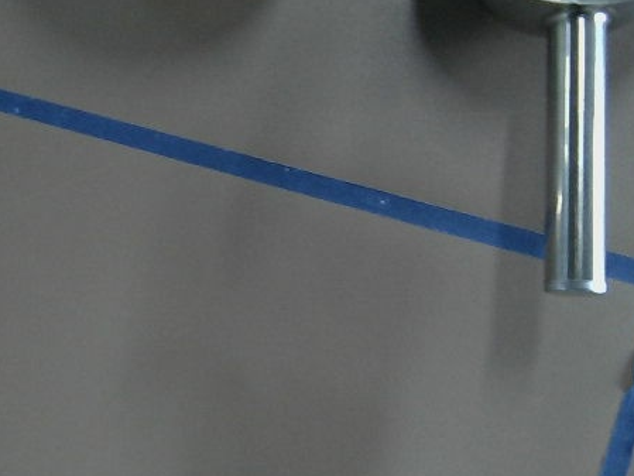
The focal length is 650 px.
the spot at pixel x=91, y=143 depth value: 289 millimetres.
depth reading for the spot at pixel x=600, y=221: 216 millimetres.
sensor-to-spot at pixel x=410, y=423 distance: 272 millimetres.
